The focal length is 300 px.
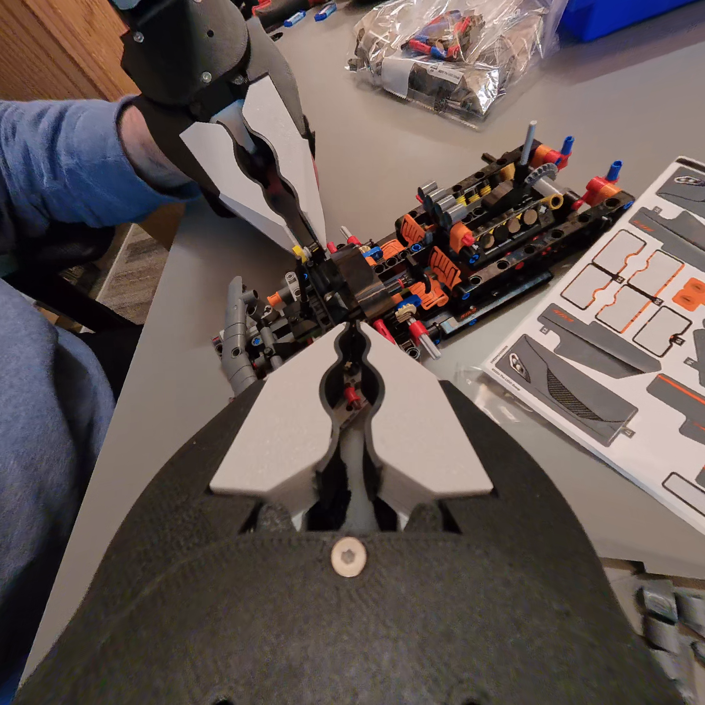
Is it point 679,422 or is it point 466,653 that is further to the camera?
point 679,422

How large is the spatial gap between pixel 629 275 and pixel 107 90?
0.634 metres

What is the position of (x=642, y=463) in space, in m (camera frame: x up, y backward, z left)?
(-0.047, -0.124, -0.121)

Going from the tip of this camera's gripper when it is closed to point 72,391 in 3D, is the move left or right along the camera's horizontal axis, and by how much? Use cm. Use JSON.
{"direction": "left", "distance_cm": 26.6}

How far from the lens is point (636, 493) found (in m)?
0.121

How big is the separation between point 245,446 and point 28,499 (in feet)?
0.812

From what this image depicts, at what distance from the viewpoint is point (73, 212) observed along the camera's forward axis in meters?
0.310

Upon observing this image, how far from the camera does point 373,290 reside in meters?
0.153

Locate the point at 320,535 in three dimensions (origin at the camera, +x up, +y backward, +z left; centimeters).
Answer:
(-3.2, -5.2, 0.6)

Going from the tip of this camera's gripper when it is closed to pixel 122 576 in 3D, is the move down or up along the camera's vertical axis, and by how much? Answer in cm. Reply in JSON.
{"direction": "down", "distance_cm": 5.3}

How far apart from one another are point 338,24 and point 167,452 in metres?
0.602

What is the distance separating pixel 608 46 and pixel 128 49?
0.352 metres

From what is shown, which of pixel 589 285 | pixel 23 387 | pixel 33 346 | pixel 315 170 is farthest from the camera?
pixel 33 346

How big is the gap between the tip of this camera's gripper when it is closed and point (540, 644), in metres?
0.127

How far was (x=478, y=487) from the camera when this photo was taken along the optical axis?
6.4 cm

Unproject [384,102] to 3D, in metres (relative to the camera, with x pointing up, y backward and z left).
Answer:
(0.256, -0.303, -0.033)

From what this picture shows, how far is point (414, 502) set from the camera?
0.067m

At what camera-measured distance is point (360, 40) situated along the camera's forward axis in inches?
12.52

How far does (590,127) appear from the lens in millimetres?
210

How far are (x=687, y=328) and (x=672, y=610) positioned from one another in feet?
0.377

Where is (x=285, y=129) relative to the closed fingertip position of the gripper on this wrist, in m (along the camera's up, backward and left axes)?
(0.118, -0.024, 0.041)

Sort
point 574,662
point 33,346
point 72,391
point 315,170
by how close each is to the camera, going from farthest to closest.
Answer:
point 72,391
point 33,346
point 315,170
point 574,662

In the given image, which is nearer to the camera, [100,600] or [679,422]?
[100,600]

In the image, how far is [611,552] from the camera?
0.368ft

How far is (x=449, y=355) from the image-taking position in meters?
0.169

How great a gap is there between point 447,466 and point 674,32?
385 mm

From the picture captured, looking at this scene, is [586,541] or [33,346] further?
[33,346]
